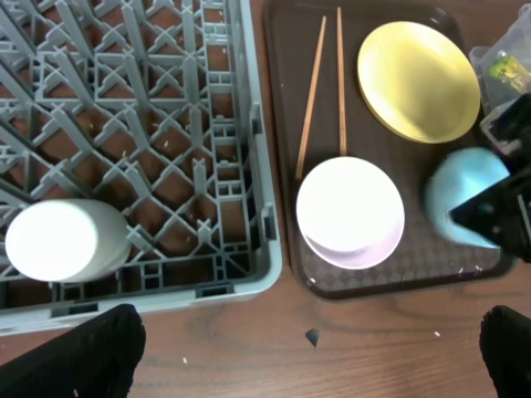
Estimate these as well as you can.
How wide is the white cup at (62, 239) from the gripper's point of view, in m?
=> 0.059 m or so.
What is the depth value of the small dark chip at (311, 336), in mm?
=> I'd say 379 mm.
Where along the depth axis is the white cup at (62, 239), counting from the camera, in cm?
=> It's about 24.9 cm away.
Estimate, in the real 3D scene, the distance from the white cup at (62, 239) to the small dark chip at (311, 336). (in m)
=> Around 0.248 m, point to point.
